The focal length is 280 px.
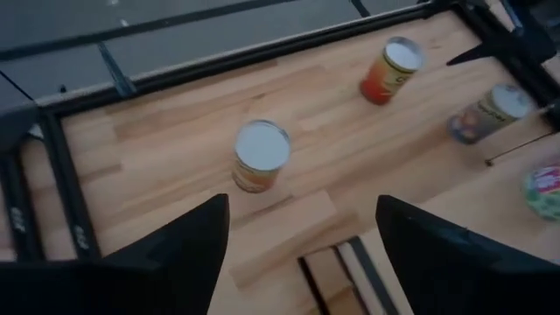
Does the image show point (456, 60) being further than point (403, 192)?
No

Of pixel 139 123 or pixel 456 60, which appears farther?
pixel 139 123

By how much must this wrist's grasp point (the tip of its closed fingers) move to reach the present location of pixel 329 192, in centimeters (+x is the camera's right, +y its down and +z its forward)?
(6.3, 3.1, 32.9)

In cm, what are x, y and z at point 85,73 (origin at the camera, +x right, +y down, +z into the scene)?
(-93.8, -41.2, 133.7)

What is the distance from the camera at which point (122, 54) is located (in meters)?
1.426

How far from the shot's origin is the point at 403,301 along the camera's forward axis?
24.9 centimetres

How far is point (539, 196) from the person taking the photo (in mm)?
306

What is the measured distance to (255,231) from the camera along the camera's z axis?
39.5 centimetres

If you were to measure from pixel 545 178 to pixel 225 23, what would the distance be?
1726 millimetres

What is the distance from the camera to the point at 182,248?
65 mm

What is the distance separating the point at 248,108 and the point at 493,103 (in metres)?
0.398

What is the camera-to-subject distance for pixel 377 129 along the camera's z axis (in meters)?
0.504

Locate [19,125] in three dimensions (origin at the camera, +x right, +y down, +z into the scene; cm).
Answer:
(-34.4, -4.6, 36.7)

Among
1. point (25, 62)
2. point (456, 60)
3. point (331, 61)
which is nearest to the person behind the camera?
point (456, 60)

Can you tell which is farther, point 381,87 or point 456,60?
point 381,87

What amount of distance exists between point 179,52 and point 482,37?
1.359 metres

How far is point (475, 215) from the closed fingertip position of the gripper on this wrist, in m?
0.276

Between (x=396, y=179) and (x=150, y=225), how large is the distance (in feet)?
1.253

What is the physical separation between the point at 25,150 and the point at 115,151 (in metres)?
0.105

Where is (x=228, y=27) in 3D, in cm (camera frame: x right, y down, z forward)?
(-31.6, -78.8, 167.2)

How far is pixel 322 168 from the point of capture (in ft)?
1.486

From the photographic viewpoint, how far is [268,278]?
1.228 ft

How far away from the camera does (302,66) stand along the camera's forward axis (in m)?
0.528

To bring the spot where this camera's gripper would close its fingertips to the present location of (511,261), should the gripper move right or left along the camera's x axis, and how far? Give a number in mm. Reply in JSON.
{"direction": "right", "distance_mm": 39}

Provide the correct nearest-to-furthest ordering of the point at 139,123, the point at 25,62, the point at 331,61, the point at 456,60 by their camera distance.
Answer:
the point at 456,60 < the point at 139,123 < the point at 331,61 < the point at 25,62

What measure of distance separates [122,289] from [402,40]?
0.520 m

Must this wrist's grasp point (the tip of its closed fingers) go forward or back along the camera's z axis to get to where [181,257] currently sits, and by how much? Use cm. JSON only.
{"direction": "back", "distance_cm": 4.4}
